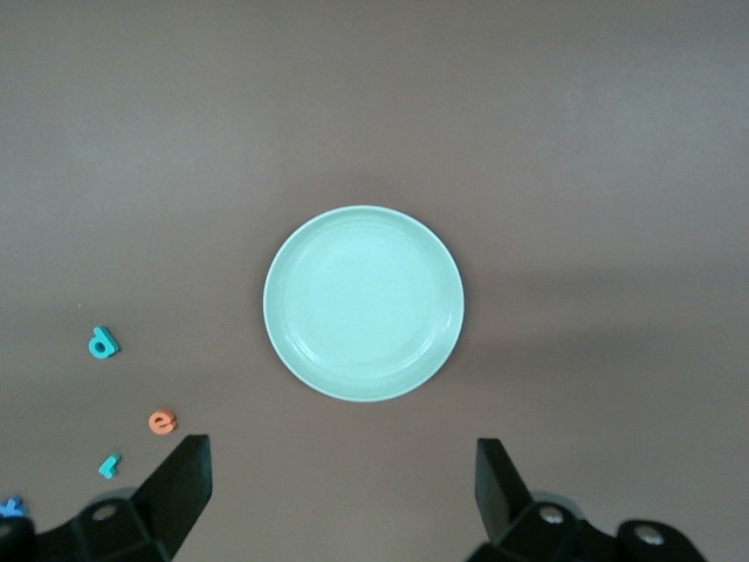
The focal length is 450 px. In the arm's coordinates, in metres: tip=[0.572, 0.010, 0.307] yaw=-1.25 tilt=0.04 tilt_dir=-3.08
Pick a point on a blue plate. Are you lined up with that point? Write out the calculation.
Blue plate: at (363, 299)
Spot straight below the gripper: (366, 295)
Gap right in the image ~ -0.003 m
Gap up in the image ~ -0.004 m
Image right, in the arm's axes = (cos(yaw), sin(yaw)) = (cos(-1.25), sin(-1.25)) = (0.315, -0.949)
Image up, in the arm's axes = (-sin(yaw), cos(yaw)) = (0.949, 0.315)
Move = gap right * image right + gap up * image up = -0.003 * (0.315, -0.949) + (-0.004) * (0.949, 0.315) = (-0.005, 0.002) m
New position = tip + move = (0.572, 0.010) + (-0.005, 0.002) = (0.567, 0.012) m
Length of the move = sqrt((-0.005)**2 + 0.002**2) = 0.005 m
Lined up (within 0.02 m)? 0.005 < 0.02, so yes
